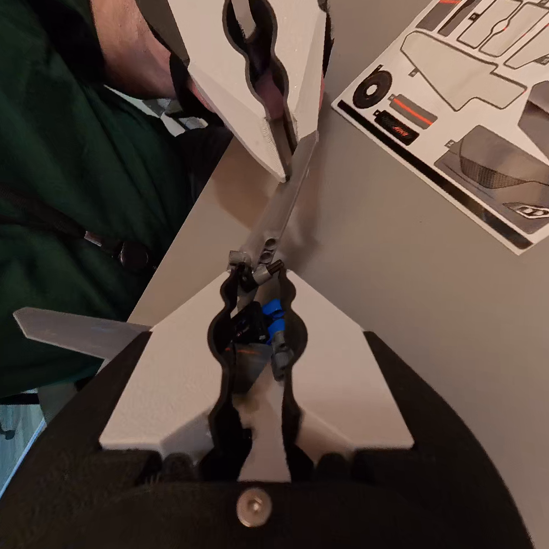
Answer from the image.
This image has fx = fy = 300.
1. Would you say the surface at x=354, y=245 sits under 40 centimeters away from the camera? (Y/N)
Y.
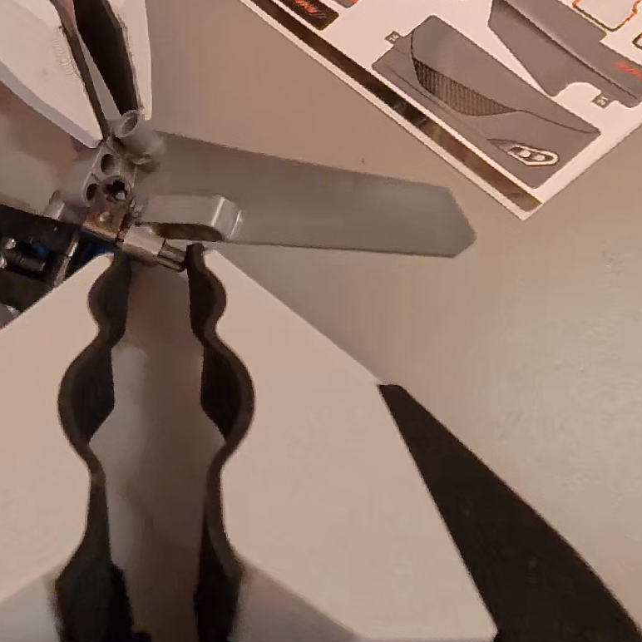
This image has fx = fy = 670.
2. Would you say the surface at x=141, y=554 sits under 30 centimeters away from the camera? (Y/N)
Y.
